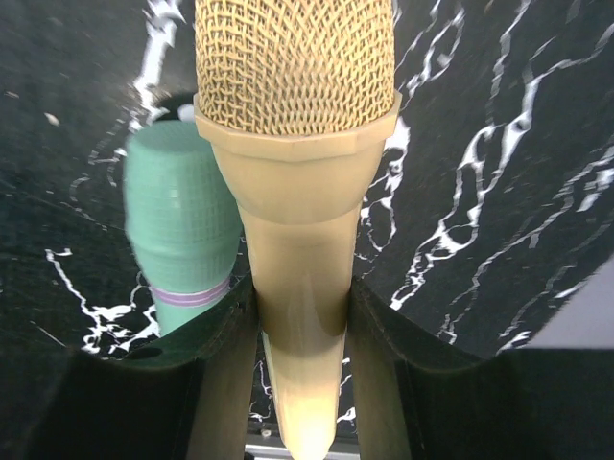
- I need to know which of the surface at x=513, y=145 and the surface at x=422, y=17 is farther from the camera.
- The more distant is the surface at x=513, y=145.
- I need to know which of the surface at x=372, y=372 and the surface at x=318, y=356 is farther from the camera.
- The more distant is the surface at x=318, y=356.
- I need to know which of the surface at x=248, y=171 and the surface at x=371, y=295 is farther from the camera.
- The more distant is the surface at x=371, y=295.
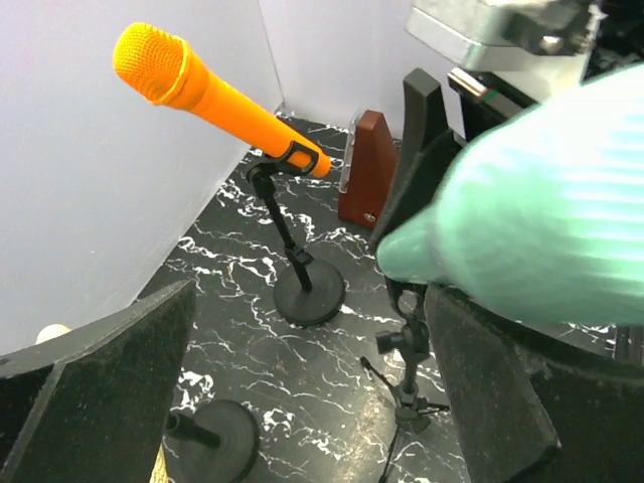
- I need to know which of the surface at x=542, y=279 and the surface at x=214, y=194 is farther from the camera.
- The more distant is the surface at x=214, y=194.
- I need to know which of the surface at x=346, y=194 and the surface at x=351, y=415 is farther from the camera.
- The more distant is the surface at x=346, y=194.
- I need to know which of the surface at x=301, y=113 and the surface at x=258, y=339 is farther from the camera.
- The more distant is the surface at x=301, y=113.
